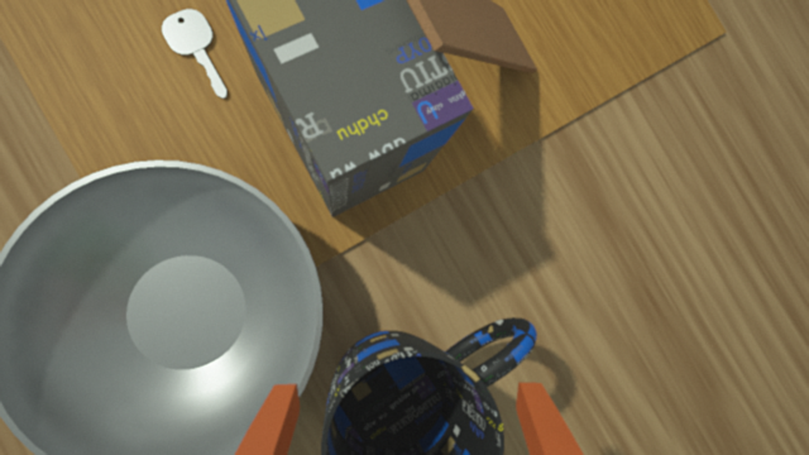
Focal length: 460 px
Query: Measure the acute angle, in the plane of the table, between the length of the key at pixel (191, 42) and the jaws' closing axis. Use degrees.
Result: 60
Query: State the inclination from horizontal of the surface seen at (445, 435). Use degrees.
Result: 88
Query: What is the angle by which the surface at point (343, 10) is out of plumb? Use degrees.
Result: 90
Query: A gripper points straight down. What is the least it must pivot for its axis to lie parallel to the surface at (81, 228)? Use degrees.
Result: 44
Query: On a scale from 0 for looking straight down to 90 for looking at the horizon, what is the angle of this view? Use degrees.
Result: 10
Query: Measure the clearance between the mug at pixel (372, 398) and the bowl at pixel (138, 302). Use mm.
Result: 12
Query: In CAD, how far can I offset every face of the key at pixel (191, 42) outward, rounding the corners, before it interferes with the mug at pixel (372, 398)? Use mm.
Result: 162
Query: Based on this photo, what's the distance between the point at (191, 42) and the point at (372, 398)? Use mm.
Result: 232
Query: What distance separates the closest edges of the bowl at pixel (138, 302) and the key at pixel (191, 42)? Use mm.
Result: 59
